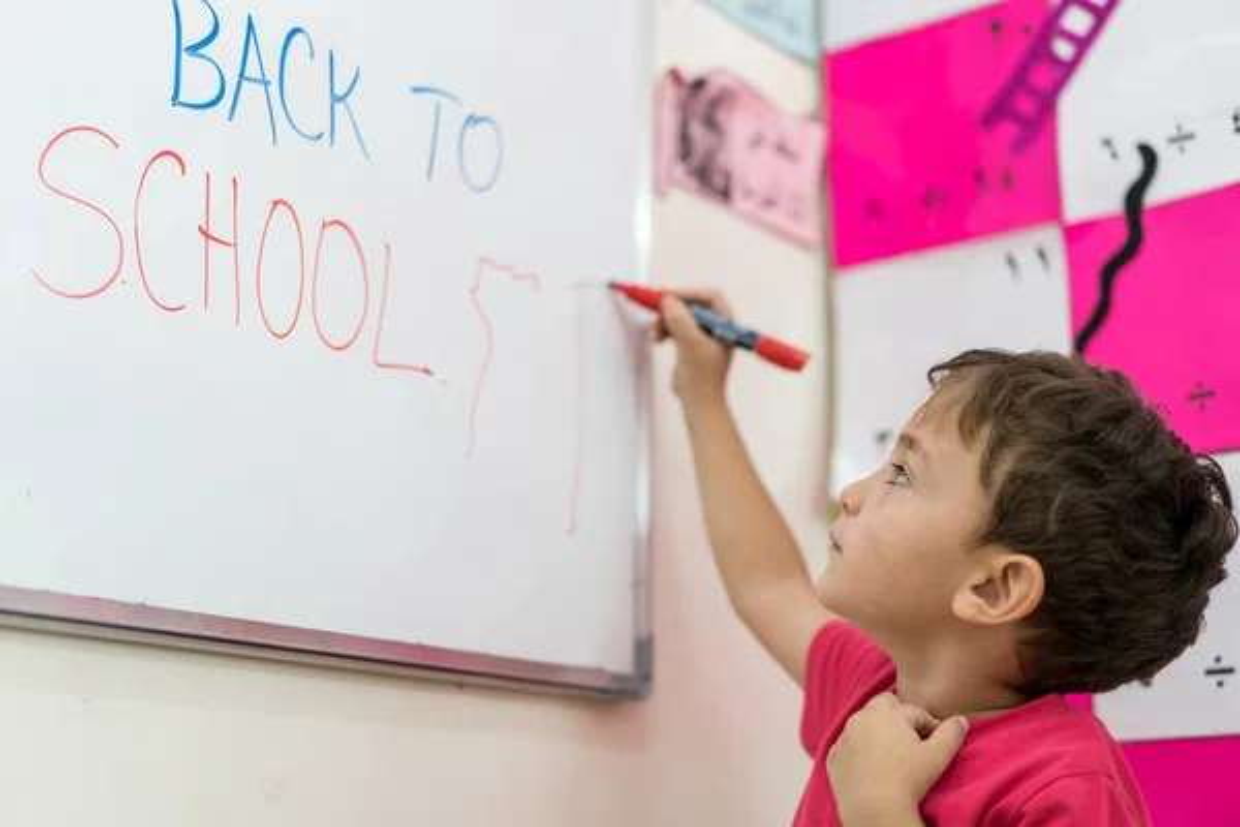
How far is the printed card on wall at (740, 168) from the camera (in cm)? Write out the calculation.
Opposite edges: (655, 117), (820, 180)
Physical size ≈ 16.2 cm
Apparent size = √((820 - 655)² + (180 - 117)²) = 177 px
Focal length ≈ 1500 px
Distance = focal length · physical size / apparent size = 1500 · 16.2 / 177 = 137.3 cm
